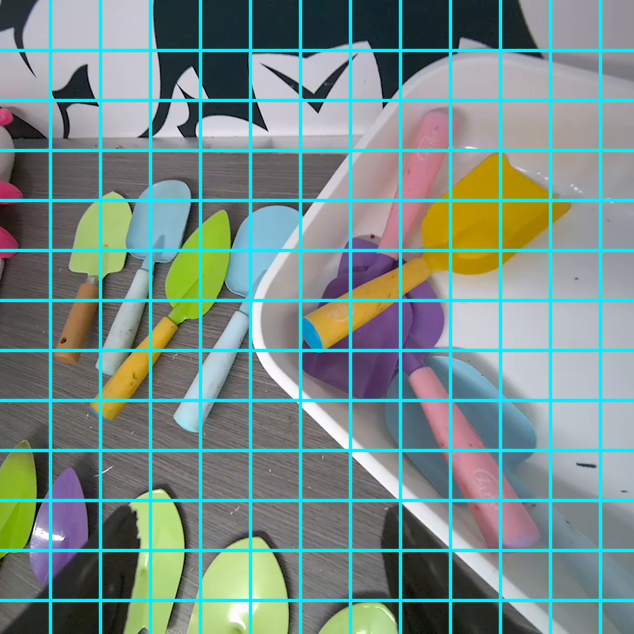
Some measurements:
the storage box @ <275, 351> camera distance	241 mm
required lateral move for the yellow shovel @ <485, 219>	right
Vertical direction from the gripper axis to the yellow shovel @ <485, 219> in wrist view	up
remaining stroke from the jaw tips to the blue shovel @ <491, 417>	118 mm
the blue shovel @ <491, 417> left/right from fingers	right 144 mm
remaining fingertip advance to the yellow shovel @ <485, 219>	189 mm
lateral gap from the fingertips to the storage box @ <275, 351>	right 4 mm
